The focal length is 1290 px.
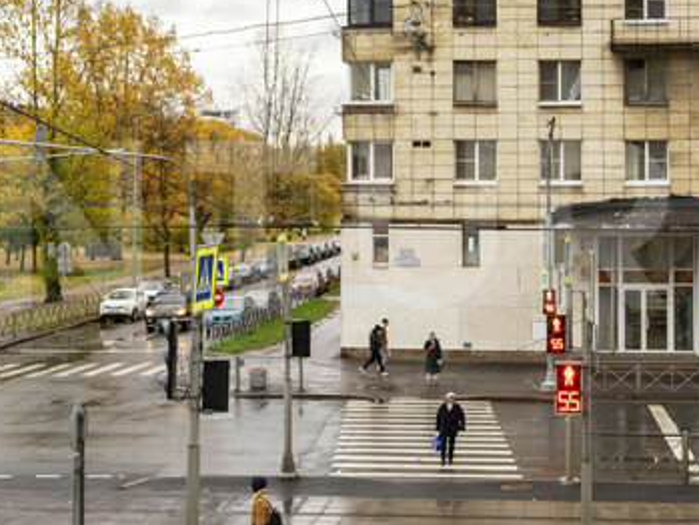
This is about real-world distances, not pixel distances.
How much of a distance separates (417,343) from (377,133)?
7.78 m

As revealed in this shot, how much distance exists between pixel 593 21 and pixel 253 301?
2242 centimetres

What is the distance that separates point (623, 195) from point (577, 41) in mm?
5749

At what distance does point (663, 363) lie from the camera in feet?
143

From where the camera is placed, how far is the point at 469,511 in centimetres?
2239

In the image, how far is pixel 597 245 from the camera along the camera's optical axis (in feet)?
150

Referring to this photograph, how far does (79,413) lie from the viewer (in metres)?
18.4

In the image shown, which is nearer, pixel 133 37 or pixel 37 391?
pixel 37 391

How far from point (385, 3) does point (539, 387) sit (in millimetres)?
15847

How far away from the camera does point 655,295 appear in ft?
150

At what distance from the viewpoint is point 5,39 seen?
58.5 m

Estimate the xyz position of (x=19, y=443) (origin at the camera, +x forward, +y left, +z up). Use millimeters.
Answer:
(30045, 7597, -4190)

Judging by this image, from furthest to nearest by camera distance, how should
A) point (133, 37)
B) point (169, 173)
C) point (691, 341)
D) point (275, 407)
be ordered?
point (169, 173) > point (133, 37) > point (691, 341) > point (275, 407)

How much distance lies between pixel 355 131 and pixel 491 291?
7.63 meters

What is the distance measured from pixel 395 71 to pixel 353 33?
2.05 metres

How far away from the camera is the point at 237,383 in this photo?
38.8 m

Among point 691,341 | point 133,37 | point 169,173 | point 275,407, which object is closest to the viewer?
point 275,407

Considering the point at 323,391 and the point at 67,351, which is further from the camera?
the point at 67,351

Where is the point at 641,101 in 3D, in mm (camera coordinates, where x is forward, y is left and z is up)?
(45963, -10446, 5739)

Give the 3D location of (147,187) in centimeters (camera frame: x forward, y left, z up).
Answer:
(7676, 1183, 437)

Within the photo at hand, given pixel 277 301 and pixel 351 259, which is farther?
pixel 277 301

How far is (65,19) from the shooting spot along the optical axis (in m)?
59.1

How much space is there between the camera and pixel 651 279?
45.7 meters
